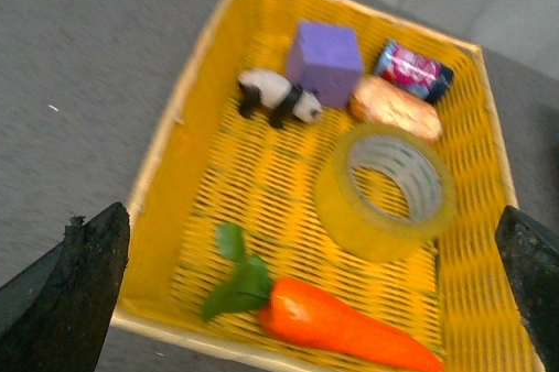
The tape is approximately 12.0 cm in width.
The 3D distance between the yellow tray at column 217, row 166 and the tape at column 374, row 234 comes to 13.9 cm.
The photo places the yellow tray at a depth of 37.5 cm.
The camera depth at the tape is 33.2 cm.
